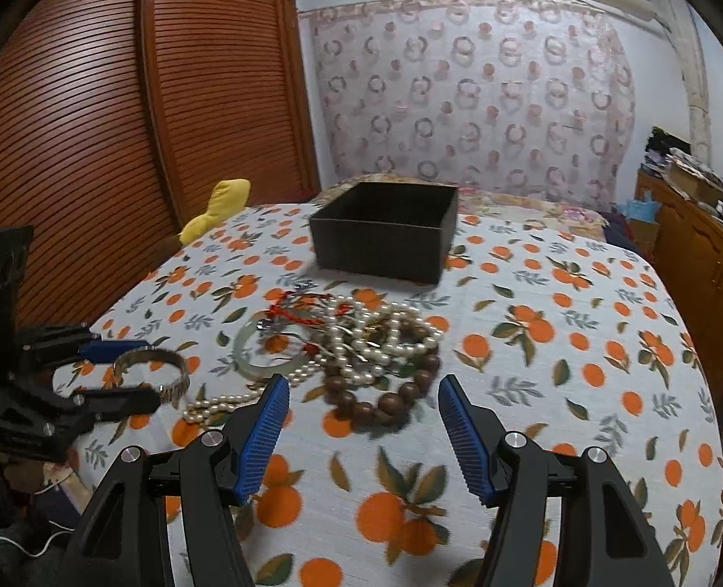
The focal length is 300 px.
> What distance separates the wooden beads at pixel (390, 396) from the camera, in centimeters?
Roughly 16.2 cm.
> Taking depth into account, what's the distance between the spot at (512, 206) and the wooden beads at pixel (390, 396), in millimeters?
Roughly 1264 mm.
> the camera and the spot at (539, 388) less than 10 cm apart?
No.
